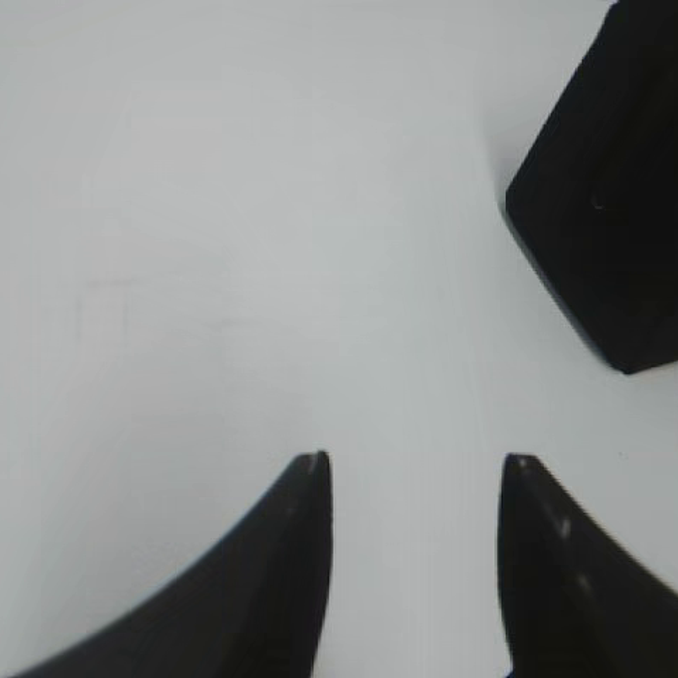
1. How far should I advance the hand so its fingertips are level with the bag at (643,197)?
8.7 inches.
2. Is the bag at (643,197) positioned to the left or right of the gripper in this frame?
Right, no doubt.
